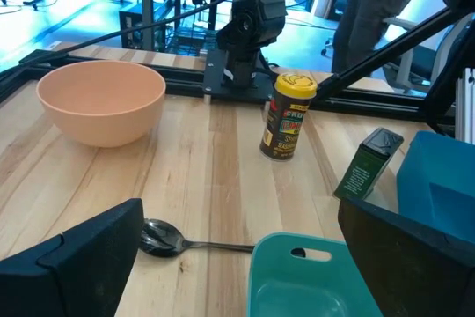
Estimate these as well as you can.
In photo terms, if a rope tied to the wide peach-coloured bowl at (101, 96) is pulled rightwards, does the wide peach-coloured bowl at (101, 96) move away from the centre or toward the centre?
Toward the centre
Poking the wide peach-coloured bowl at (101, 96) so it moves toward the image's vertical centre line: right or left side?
Left
